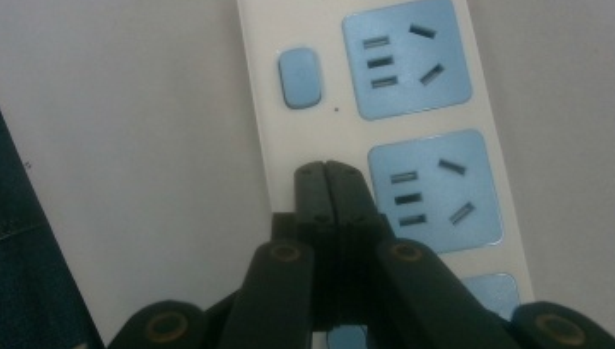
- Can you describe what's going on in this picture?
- A black robotic gripper with closed fingers is positioned over a white power strip with blue socket panels and blue buttons. The strip lies on a plain, light greyish surface, and a dark area shows at the left edge.
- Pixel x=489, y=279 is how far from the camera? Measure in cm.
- The depth is 10.8 centimeters.
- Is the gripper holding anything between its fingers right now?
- No, its black fingers are closed together with nothing visible between them.
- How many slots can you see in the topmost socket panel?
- Five slots
